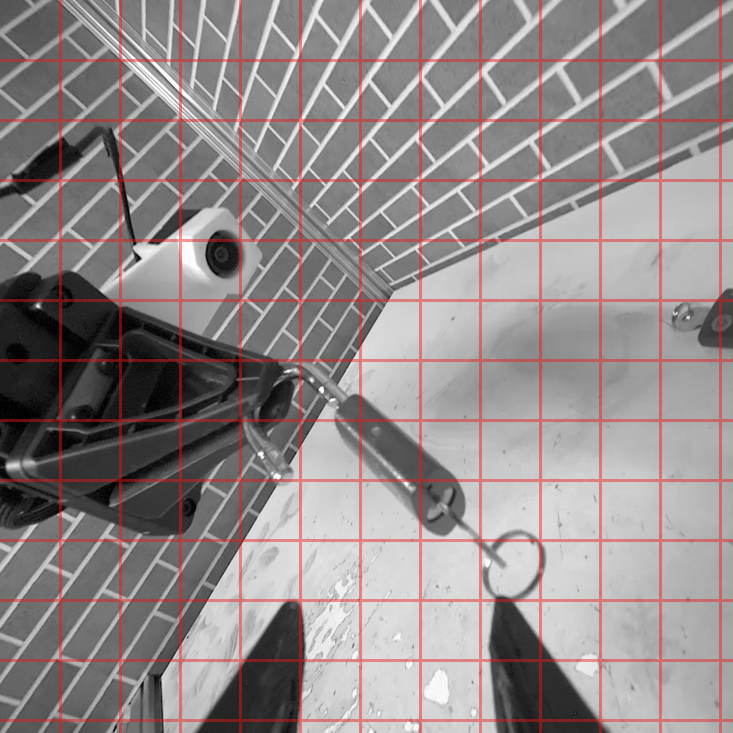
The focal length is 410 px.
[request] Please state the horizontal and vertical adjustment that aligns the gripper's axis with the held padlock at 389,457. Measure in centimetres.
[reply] 0.1 right, then 2.2 up
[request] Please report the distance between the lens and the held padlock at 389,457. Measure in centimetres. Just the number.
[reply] 10.9
